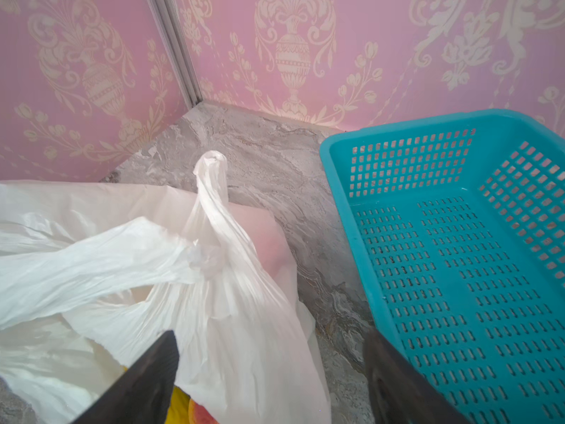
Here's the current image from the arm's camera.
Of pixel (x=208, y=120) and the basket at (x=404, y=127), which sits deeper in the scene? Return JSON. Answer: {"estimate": "pixel (x=208, y=120)"}
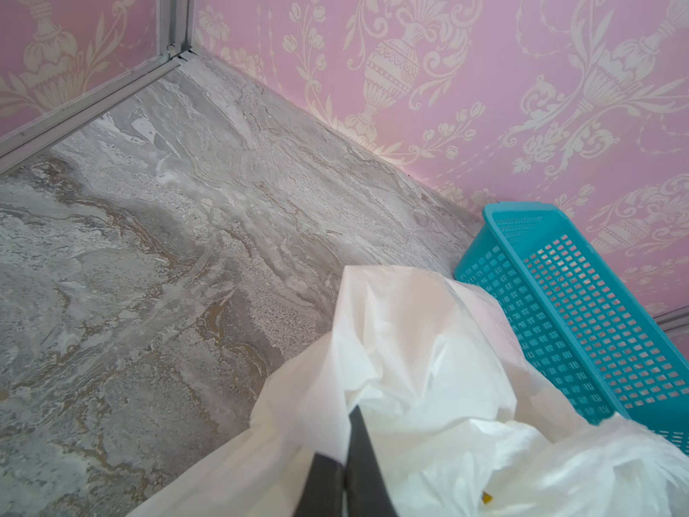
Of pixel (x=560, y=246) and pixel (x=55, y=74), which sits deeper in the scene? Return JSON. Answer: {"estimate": "pixel (x=560, y=246)"}
